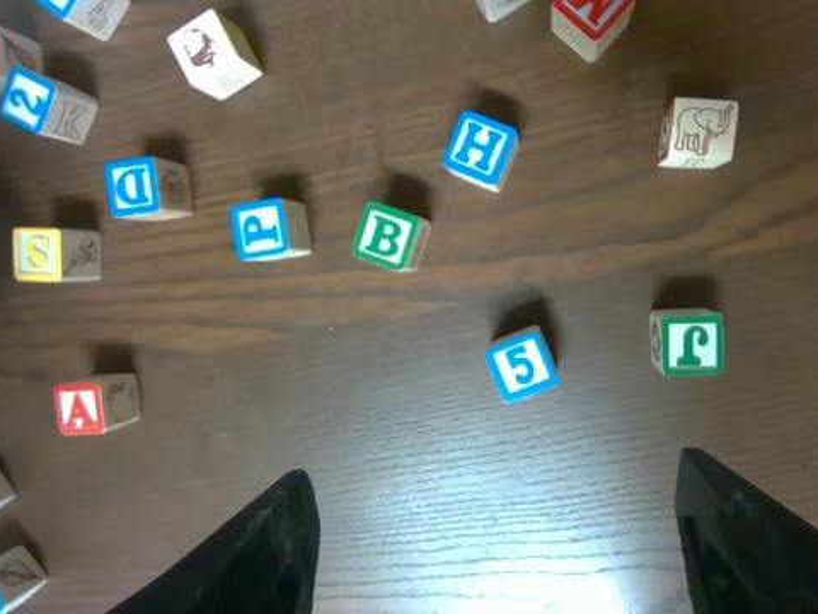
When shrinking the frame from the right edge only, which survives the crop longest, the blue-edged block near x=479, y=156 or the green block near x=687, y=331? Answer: the blue-edged block
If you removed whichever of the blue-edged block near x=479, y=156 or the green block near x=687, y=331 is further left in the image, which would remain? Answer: the green block
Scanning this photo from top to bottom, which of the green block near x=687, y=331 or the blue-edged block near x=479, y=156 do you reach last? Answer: the green block
